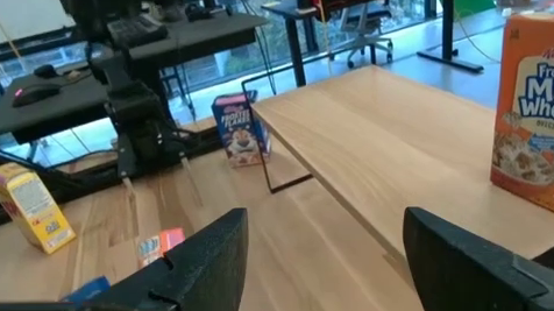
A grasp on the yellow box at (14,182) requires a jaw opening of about 66 millimetres.
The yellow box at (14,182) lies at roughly 493 millimetres from the camera.
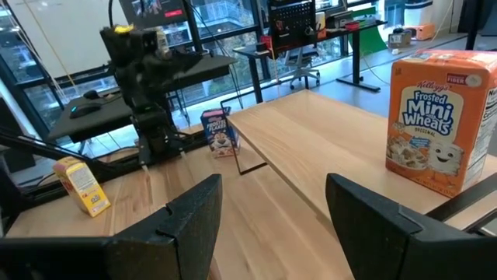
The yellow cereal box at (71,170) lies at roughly 498 millimetres from the camera.
